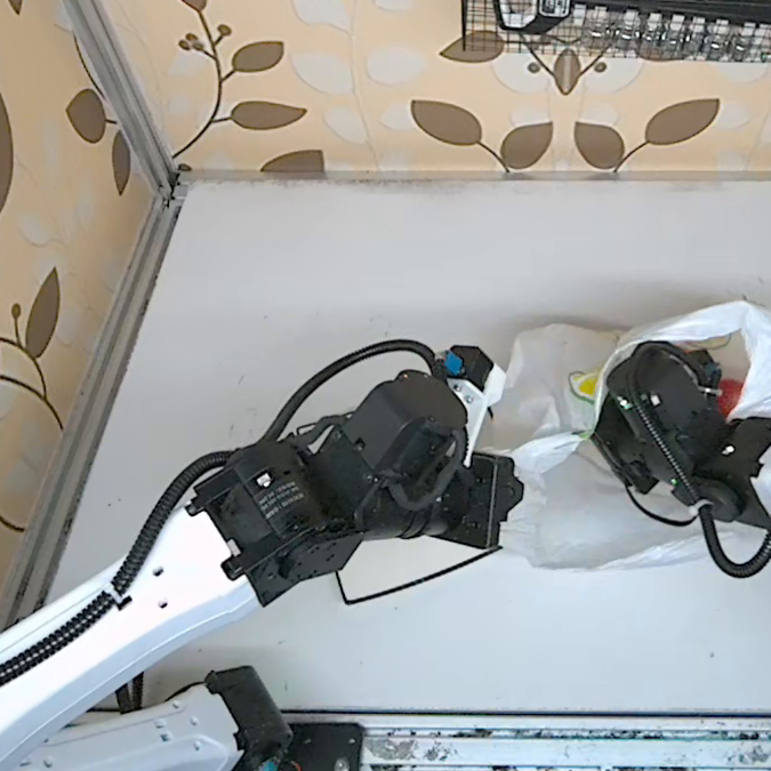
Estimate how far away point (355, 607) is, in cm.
83.9
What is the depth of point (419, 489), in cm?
56.0
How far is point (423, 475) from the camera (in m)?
0.554
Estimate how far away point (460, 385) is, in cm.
64.7
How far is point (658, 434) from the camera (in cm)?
67.2
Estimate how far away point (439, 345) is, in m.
0.674
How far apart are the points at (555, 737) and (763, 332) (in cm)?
42.1
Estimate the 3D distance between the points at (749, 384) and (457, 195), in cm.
59.9
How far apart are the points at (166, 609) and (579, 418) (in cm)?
40.5
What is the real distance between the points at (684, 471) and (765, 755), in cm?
30.6
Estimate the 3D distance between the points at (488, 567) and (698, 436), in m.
0.302
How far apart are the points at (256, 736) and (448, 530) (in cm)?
22.3
